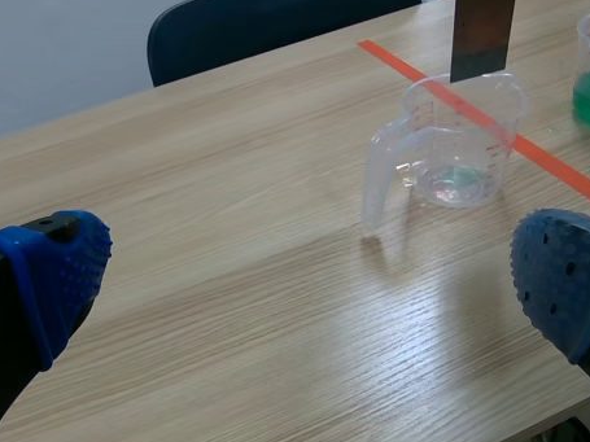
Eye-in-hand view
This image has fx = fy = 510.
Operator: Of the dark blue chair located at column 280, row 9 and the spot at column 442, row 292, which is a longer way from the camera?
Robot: the dark blue chair located at column 280, row 9
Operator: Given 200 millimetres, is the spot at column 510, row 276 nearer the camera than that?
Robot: no
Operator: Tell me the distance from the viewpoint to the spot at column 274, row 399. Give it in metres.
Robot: roughly 0.327 metres
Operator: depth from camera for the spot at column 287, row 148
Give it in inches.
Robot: roughly 21.2 inches
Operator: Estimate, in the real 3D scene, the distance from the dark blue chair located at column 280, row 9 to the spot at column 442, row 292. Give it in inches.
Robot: roughly 22.0 inches
